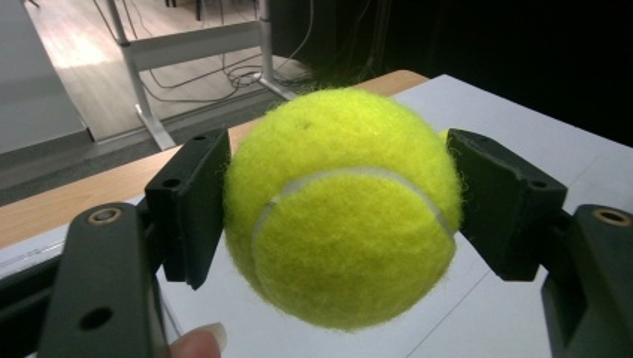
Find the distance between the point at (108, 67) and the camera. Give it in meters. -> I'd say 2.277 m.
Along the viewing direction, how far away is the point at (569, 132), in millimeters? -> Approximately 517 mm.
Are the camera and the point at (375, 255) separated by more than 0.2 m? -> Nope.
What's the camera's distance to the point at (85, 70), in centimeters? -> 222.9 cm, roughly.
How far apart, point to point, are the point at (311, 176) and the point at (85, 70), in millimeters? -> The distance is about 2784 mm.
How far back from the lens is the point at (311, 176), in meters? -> 0.077 m or so.
